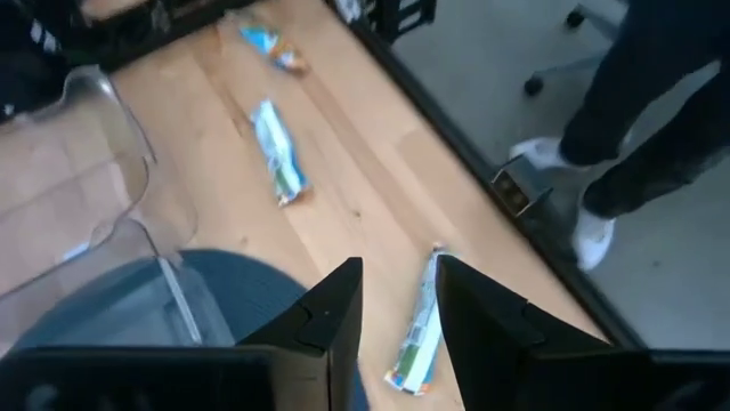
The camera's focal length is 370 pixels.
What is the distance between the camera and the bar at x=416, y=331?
333 mm.
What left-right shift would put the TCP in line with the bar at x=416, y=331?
Right 33 mm.
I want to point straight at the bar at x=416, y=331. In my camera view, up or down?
Down.
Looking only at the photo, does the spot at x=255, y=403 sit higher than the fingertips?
No.
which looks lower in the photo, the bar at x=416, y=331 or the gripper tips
The bar at x=416, y=331.
